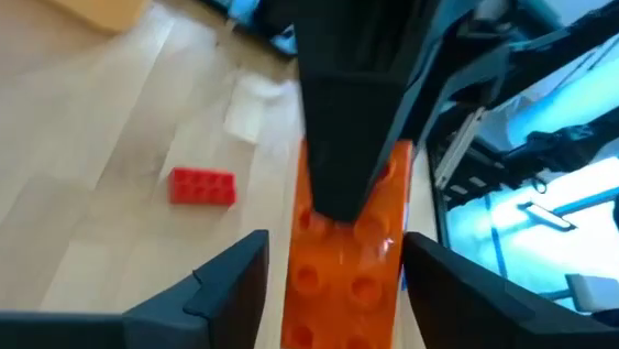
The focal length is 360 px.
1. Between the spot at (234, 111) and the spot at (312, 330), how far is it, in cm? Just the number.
38.8
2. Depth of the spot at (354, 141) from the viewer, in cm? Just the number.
9.3
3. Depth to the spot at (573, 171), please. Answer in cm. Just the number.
73.2
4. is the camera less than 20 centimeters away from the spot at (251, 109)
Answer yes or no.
No.
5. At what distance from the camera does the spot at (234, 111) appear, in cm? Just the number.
45.3
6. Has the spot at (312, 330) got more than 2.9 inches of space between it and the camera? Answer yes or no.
Yes.
